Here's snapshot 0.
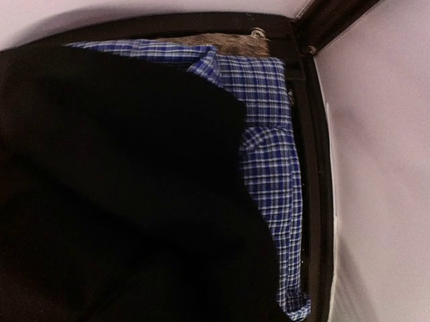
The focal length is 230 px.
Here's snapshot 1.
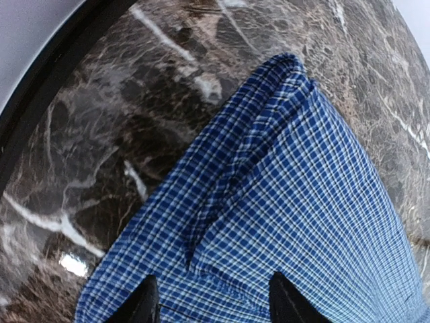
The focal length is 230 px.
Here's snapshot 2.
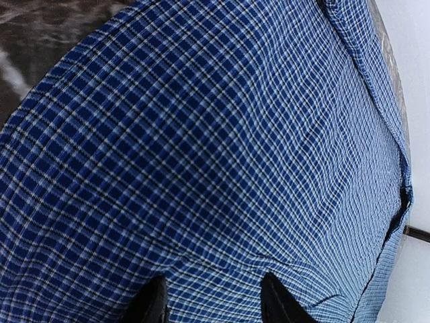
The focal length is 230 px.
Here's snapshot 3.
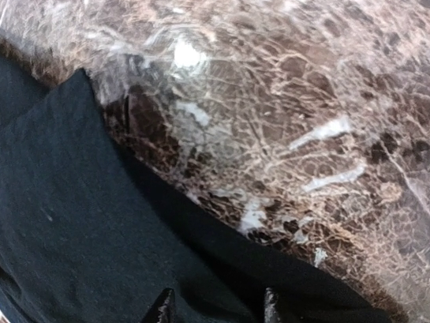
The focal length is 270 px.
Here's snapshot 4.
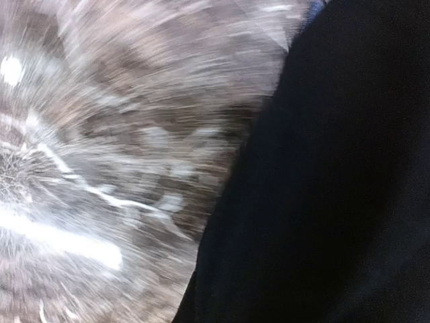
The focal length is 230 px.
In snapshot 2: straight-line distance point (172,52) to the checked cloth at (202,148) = 3.9cm.
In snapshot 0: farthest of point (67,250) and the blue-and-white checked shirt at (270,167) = The blue-and-white checked shirt at (270,167).
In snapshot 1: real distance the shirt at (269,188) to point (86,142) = 9.1cm.
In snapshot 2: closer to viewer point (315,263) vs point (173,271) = Point (173,271).
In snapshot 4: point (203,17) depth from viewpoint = 19.7cm.
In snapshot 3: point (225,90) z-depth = 9.8cm.
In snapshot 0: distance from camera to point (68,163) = 8.1cm.
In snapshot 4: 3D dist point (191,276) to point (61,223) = 15.7cm.
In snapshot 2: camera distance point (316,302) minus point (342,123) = 3.9cm.
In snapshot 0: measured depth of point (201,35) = 15.2cm.
